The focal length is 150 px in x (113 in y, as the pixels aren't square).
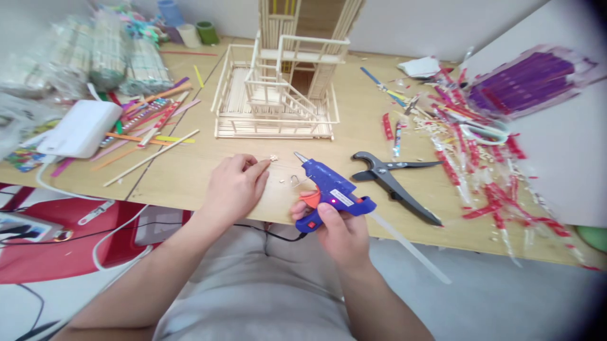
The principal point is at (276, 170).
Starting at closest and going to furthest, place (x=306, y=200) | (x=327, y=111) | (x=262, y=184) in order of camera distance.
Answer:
(x=306, y=200) → (x=262, y=184) → (x=327, y=111)

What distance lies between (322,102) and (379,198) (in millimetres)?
291

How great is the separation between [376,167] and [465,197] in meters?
0.176

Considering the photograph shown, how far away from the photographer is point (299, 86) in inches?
13.96

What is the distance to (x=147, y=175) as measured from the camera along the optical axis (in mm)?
255

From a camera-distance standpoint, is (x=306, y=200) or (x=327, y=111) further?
(x=327, y=111)

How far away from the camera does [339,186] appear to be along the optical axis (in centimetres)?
16.8

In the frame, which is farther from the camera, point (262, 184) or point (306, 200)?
point (262, 184)

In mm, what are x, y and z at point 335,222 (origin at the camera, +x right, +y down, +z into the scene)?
(64, 76, 162)

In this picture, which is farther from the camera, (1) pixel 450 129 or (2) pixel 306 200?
(1) pixel 450 129

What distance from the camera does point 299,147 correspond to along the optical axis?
0.293 metres

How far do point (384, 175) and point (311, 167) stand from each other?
168 millimetres

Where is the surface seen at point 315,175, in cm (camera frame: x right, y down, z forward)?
(4.6, 0.9, 17.8)

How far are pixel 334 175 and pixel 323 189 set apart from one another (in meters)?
0.025

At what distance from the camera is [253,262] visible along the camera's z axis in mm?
327

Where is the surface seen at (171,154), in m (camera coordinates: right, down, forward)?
(-0.195, -0.036, 0.274)

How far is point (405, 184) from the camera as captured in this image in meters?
0.271

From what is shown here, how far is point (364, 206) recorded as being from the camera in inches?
6.39

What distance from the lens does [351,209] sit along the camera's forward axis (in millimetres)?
166

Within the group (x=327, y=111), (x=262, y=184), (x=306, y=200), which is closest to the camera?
(x=306, y=200)

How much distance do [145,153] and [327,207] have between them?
328 mm

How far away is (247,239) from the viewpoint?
0.354m

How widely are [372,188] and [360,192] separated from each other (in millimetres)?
27
